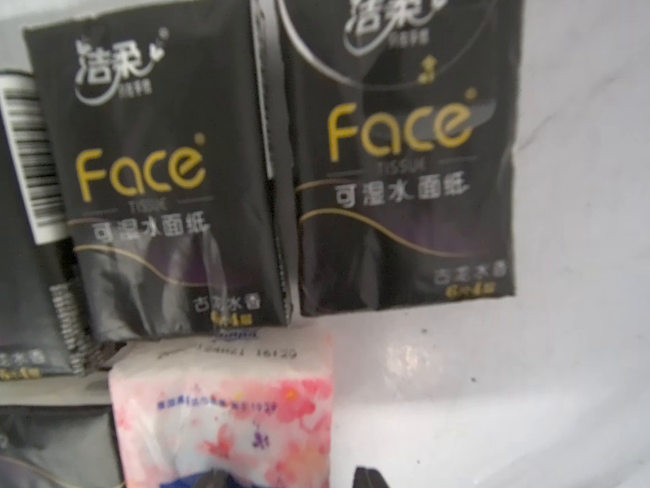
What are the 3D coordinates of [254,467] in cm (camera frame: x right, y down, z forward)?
(-1.6, 4.6, 8.2)

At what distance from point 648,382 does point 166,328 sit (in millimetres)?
129

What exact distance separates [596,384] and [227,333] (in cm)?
10.3

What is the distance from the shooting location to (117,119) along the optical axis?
0.073m

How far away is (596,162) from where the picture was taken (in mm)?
102

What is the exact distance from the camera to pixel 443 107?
7.5cm

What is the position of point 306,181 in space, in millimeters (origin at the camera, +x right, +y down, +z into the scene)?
(-4, -11, 77)

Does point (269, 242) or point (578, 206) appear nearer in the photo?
point (269, 242)

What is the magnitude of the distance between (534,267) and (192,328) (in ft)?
0.286

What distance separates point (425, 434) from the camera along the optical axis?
11.5 centimetres

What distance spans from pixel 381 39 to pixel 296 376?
63 millimetres

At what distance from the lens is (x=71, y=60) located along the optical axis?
0.071 meters

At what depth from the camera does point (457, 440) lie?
116 mm

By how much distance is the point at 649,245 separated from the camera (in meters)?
0.106

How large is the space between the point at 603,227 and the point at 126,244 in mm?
114

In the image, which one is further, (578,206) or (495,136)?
(578,206)

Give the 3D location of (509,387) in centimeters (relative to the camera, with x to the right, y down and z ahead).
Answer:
(5.1, 3.8, 11.3)

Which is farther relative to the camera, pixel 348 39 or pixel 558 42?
pixel 558 42

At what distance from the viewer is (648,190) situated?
0.104 metres

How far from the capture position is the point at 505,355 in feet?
0.364
